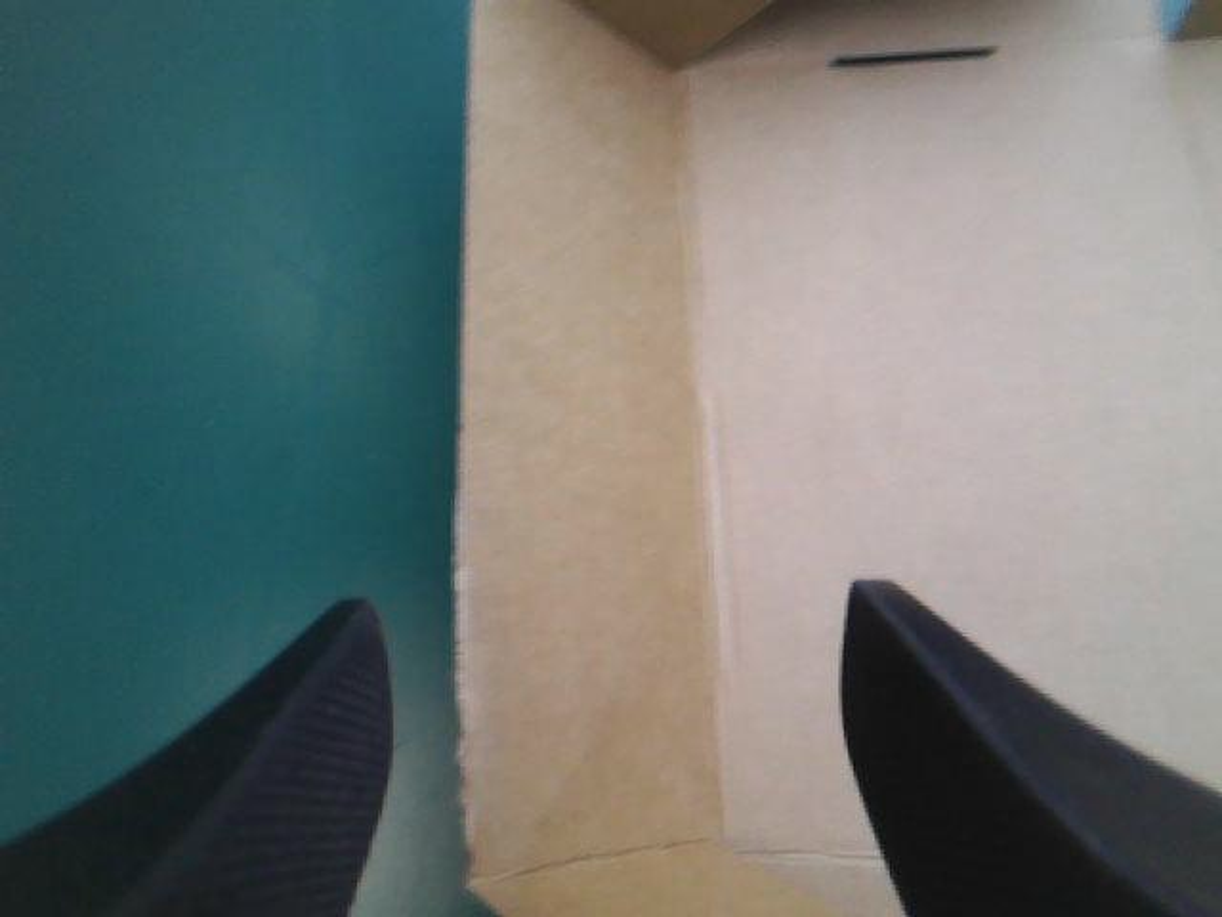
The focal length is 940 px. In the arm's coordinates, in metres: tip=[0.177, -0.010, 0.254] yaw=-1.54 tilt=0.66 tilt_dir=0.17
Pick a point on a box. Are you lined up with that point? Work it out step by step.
Box: pixel (816, 325)
Where the gripper would land if lowered vertically: (677, 679)
Offset right in the picture ≈ 0.054 m
Offset up in the picture ≈ 0.118 m
Picture right, in the arm's axes = (cos(yaw), sin(yaw)) = (cos(-1.54), sin(-1.54)) = (0.031, -1.000)
Picture up, in the arm's axes = (-sin(yaw), cos(yaw)) = (1.000, 0.031)
Move = offset right × picture right + offset up × picture up = 0.054 × (0.031, -1.000) + 0.118 × (1.000, 0.031) = (0.120, -0.050) m
Target = tip + move = (0.177, -0.010) + (0.120, -0.050) = (0.297, -0.060) m
Distance to move = √(0.120² + (-0.050)²) = 0.130 m
Lined up (within 0.02 m)? 0.130 ≥ 0.02, so no
